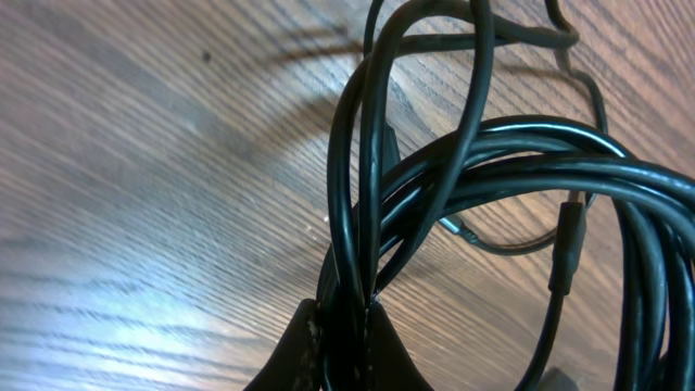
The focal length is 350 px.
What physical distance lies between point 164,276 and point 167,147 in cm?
6.6

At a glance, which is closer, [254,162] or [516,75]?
[254,162]

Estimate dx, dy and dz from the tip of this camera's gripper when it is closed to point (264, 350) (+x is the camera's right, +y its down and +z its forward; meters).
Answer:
(-0.048, 0.056, 0.110)

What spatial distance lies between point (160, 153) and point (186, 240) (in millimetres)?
44

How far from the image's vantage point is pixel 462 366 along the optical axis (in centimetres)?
25.3

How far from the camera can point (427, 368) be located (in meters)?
0.24

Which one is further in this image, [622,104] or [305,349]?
[622,104]

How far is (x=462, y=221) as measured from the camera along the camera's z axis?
0.708 feet

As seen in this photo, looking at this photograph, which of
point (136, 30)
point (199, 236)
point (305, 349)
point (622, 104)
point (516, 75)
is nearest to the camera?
point (305, 349)

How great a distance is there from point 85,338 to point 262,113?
0.14 metres

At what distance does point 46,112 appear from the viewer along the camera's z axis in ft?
0.48

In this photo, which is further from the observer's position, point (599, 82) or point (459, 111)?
point (599, 82)

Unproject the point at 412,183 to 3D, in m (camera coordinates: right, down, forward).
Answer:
(0.016, -0.003, 0.087)

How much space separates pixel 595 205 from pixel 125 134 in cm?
28.7

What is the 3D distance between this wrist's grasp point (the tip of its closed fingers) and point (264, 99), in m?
0.11

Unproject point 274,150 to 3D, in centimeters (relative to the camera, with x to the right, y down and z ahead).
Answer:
(-3.7, -2.3, 17.4)

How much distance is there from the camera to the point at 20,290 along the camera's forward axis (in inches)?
6.37

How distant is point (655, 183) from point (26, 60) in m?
0.21

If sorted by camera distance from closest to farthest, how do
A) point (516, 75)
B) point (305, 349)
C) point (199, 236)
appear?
point (305, 349) → point (199, 236) → point (516, 75)

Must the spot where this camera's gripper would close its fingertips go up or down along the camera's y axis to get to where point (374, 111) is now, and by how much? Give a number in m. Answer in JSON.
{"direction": "up", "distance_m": 0.052}

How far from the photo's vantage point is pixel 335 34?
16.6cm

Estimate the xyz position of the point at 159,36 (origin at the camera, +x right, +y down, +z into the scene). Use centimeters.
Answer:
(-8.0, -6.8, 14.8)

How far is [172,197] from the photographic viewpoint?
0.17 m

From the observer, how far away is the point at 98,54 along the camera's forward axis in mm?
144

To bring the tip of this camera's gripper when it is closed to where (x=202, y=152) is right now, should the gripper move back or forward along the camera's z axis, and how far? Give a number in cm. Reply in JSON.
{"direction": "forward", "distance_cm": 7.0}

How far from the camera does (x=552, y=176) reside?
0.09 m

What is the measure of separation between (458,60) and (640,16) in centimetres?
12.4
